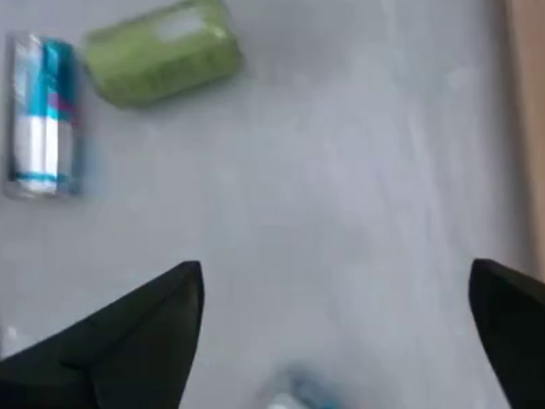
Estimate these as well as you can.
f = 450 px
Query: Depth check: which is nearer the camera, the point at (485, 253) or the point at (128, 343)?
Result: The point at (128, 343)
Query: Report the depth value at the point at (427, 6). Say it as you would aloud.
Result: Forty centimetres
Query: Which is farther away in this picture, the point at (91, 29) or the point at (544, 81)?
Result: The point at (91, 29)
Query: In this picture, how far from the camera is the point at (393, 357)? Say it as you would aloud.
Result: Thirty-nine centimetres
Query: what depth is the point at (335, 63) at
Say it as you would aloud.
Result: Forty-one centimetres
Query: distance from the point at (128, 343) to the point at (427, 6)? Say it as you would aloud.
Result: Forty-two centimetres
